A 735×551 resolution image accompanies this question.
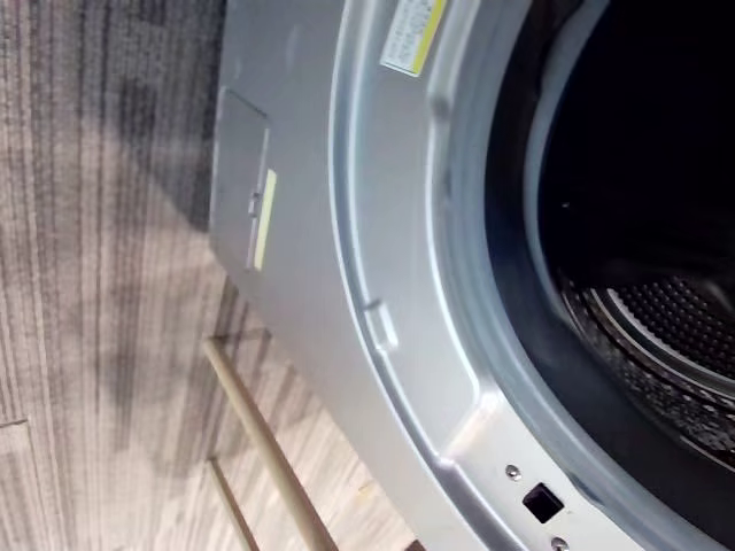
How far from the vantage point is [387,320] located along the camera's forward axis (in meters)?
0.22

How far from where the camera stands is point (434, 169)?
192 millimetres

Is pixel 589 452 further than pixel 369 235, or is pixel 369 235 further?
pixel 369 235

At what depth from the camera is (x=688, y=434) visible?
0.747 ft

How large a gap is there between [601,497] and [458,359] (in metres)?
0.08

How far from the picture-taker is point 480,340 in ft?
0.61

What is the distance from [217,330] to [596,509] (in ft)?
2.09

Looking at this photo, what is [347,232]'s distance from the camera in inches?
9.38

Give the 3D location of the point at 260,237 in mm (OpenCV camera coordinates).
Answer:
(-119, -49, 350)

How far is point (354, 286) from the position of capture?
232 millimetres

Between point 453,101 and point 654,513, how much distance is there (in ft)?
0.70

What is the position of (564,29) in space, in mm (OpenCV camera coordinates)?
(97, -132, 178)

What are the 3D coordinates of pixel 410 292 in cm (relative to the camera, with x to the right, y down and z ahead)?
(2.0, 0.4, 21.0)

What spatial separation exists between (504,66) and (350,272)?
144mm

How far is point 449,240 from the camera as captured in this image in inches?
7.65

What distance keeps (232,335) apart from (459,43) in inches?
24.95

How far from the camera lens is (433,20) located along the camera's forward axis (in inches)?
7.19

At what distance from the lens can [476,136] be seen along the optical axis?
0.19 meters

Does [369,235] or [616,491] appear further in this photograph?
[369,235]

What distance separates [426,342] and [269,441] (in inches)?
18.31
